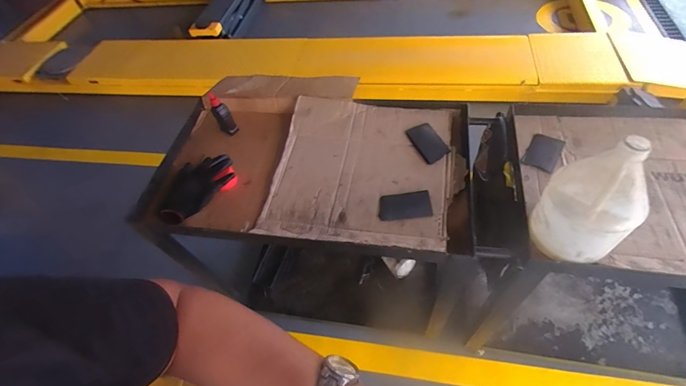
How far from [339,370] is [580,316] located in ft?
4.291

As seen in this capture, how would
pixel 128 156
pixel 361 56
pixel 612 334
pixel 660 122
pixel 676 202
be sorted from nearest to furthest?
1. pixel 676 202
2. pixel 660 122
3. pixel 612 334
4. pixel 361 56
5. pixel 128 156

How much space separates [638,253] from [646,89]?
1551 millimetres

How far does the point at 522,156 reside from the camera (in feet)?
2.708

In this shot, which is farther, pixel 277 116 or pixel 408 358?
pixel 408 358

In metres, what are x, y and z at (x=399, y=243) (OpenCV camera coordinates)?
(0.121, 0.107, 0.722)

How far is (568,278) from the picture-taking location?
4.357 feet

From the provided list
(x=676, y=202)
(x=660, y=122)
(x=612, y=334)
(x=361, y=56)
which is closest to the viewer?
(x=676, y=202)

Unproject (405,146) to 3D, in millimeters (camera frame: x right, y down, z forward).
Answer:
(161, -119, 875)

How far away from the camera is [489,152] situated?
890 mm

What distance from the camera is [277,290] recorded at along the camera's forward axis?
4.859ft

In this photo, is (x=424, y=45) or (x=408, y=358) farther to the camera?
(x=424, y=45)

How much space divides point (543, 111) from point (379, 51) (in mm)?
1341

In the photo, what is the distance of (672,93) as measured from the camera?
5.356ft

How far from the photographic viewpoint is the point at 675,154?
773 mm

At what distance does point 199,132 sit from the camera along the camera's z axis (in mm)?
1030

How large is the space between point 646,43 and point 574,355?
187.8 centimetres

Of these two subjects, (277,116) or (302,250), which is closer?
(277,116)

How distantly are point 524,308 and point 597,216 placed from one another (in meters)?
0.899

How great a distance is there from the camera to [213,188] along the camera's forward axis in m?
0.855

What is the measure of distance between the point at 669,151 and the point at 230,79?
120.4 cm

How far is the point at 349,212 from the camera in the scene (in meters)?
0.793

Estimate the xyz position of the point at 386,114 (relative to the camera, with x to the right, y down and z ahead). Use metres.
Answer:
(0.120, -0.217, 0.935)
